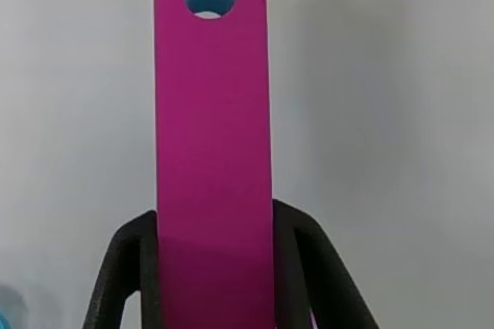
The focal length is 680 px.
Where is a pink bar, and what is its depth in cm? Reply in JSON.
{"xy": [215, 243], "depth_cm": 11.8}
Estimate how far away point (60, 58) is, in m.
0.166
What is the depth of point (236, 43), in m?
0.118
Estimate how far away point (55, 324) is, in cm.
16.4
